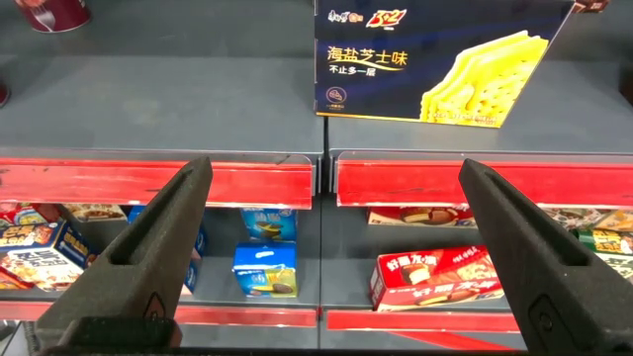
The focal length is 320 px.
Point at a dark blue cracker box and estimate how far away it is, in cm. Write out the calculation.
Position in the image: (271, 222)
Edges: (245, 224), (296, 224)
Span in the image = 296 - 245 = 51 px
Physical span ~ 9.7 cm
Distance = focal length * physical span / span in the image = 320 * 9.7 / 51 = 60.9 cm
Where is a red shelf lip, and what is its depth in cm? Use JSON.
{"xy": [41, 181], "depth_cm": 26.8}
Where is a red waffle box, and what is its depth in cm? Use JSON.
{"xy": [422, 278], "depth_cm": 50.4}
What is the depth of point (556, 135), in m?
0.266
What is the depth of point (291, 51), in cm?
35.3
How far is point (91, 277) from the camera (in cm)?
7.1
